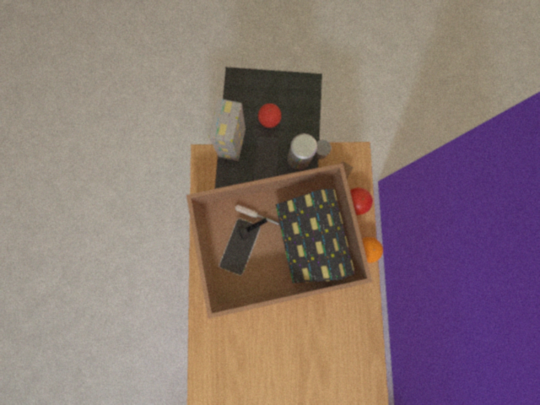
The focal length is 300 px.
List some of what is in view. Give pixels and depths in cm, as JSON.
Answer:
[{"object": "screwdriver", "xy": [253, 213], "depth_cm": 84.2}, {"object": "cylinder", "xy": [322, 149], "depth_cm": 85.2}, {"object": "phone", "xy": [239, 249], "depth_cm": 83.7}, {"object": "box", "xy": [228, 129], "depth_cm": 72.0}]

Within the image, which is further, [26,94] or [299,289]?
[26,94]

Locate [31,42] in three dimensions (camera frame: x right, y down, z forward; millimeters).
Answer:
(-1269, -851, 1607)

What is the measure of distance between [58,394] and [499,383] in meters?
1.708

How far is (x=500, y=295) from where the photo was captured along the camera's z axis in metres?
0.753

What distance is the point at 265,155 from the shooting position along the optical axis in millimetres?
878

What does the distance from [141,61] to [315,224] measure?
1.429 metres

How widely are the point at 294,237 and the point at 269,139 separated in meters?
0.300

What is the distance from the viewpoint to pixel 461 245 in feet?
2.941

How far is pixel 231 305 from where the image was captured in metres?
0.764

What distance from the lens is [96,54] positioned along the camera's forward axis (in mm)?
1606

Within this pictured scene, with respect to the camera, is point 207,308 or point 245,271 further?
point 245,271

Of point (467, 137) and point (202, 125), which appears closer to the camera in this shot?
point (467, 137)

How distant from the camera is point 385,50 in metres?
1.644

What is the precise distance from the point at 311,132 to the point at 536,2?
6.032 feet

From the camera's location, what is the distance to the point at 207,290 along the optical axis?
0.721 meters

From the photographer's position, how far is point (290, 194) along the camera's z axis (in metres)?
0.869

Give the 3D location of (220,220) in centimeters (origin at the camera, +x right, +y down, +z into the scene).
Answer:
(-14.0, 5.1, 85.5)
